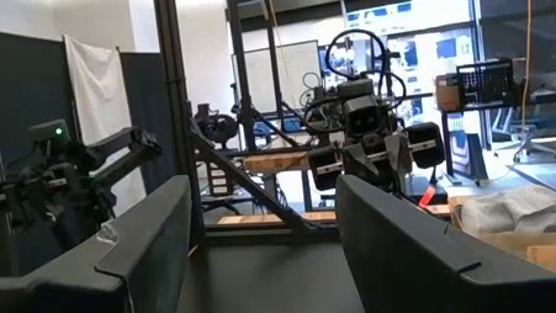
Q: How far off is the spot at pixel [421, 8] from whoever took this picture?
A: 4.4m
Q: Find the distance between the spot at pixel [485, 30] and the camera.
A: 4.3m
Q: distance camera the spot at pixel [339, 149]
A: 0.6m
